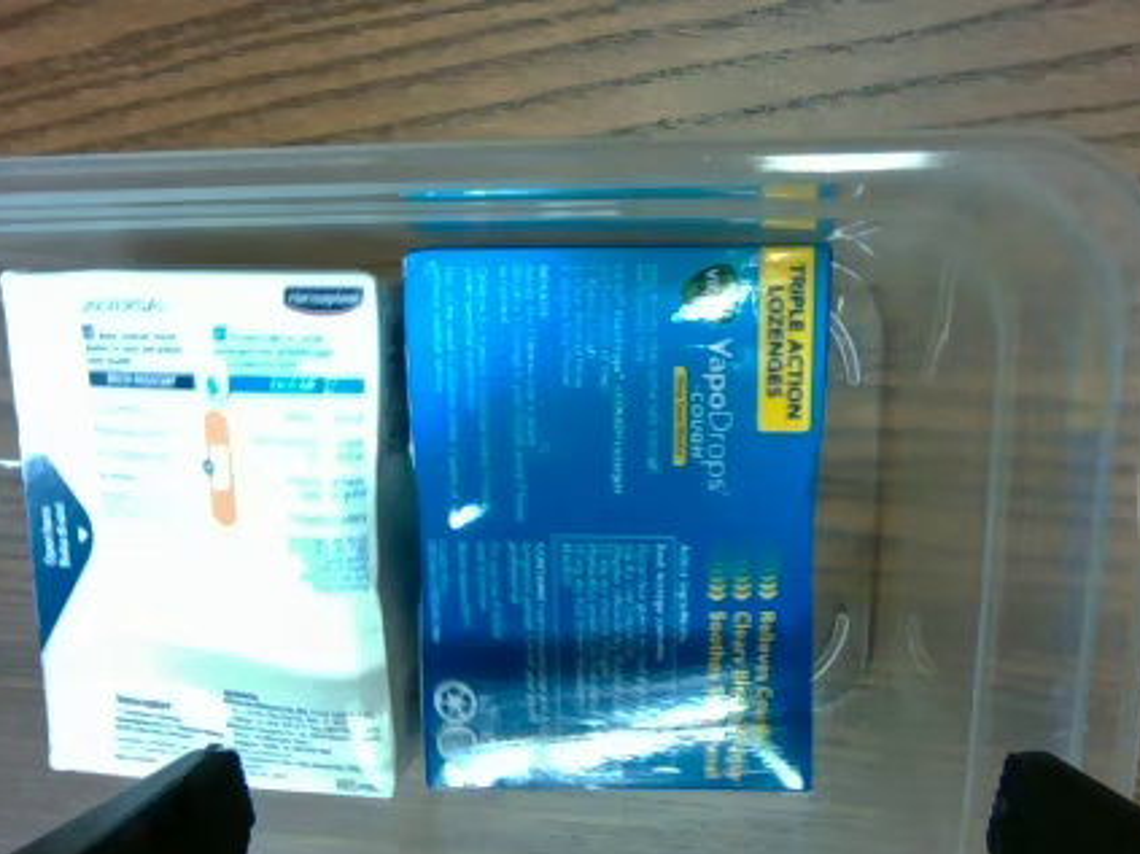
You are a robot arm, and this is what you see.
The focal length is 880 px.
Q1. Can I get the width of the blue box? (Unit: m) Return JSON.
A1. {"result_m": 0.076}

Q2. What is the longest dimension of the blue box? (Unit: m) Return JSON.
A2. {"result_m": 0.109}

Q3. Give me the depth of the blue box. (Unit: m) Return JSON.
A3. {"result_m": 0.166}

